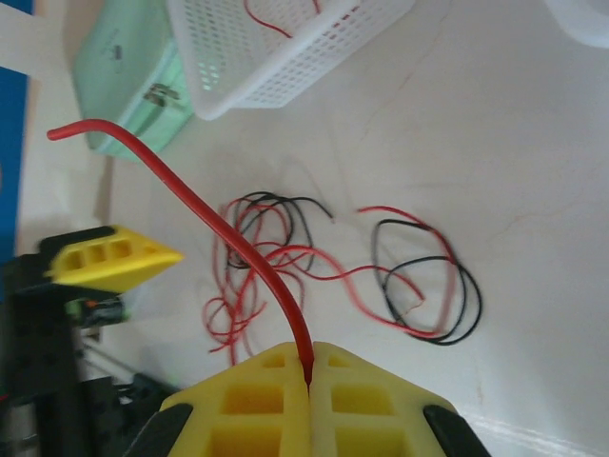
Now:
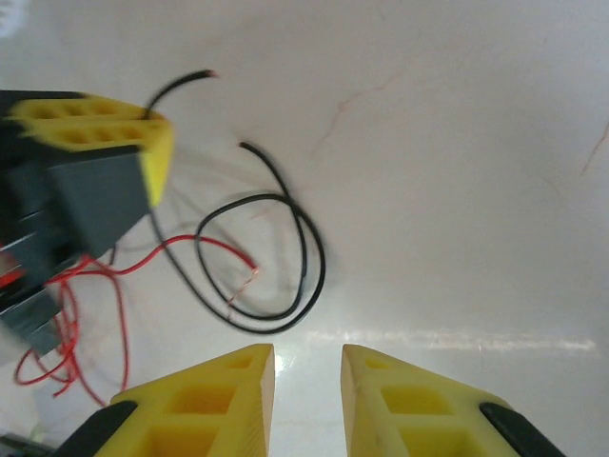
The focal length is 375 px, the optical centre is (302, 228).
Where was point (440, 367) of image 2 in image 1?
[549, 394]
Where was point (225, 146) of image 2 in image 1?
[426, 219]
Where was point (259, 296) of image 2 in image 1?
[422, 318]
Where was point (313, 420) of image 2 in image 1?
hidden
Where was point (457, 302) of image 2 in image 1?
[571, 354]
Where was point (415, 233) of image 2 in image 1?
[550, 305]
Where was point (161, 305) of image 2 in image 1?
[337, 308]
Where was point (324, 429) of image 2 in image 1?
hidden
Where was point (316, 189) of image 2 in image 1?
[486, 262]
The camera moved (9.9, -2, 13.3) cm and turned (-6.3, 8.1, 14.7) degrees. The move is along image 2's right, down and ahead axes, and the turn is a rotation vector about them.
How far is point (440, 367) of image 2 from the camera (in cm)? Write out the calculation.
Match in image 1: (549, 394)
Lens distortion: small
Without the rotation = (549, 394) rotated by (6.3, -8.1, -14.7) degrees = (498, 283)
Shift in y = 283 - 367 = -84 px
Pixels from centre = 283 - 228 = 55 px
Depth = (focal length * move down - pixels from centre * move ahead) / shift = (375 * (-2) - 55 * 13.3) / (-84) = (-750 - 731.5) / (-84) = -1481.5 / (-84) = 17.6 cm
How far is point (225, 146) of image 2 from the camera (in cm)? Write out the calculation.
Match in image 1: (426, 219)
Lens distortion: small
Without the rotation = (426, 219) rotated by (6.3, -8.1, -14.7) degrees = (360, 155)
Shift in x = 360 - 225 = 135 px
Pixels from centre = 360 - 302 = 58 px
Depth = (focal length * move right - pixels from centre * move ahead) / shift = (375 * 9.9 - 58 * 13.3) / 135 = (3712.5 - 771.4) / 135 = 2941.1 / 135 = 21.8 cm
